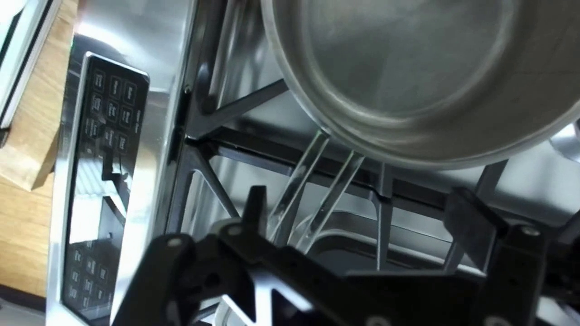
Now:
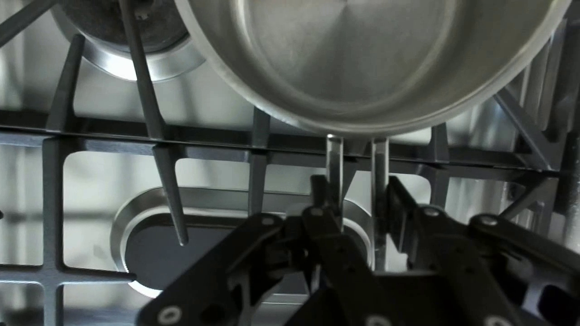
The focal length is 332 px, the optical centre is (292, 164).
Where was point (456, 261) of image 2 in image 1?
on the gripper
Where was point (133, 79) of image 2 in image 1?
hidden
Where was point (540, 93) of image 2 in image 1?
out of view
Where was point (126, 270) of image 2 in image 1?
hidden
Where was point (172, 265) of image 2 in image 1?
hidden
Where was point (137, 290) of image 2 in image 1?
hidden
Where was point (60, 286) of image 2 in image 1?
hidden
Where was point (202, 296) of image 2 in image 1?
on the gripper
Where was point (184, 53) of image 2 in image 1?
hidden
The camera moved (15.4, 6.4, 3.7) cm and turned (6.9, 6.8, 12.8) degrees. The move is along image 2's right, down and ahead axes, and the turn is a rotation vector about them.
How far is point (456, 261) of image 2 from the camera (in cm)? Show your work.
Match in image 1: it moves with the camera, so can't triangulate
Estimated depth ≈ 9.3 cm
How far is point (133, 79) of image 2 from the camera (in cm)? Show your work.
Match in image 1: hidden, so can't triangulate
Estimated depth ≈ 30.2 cm
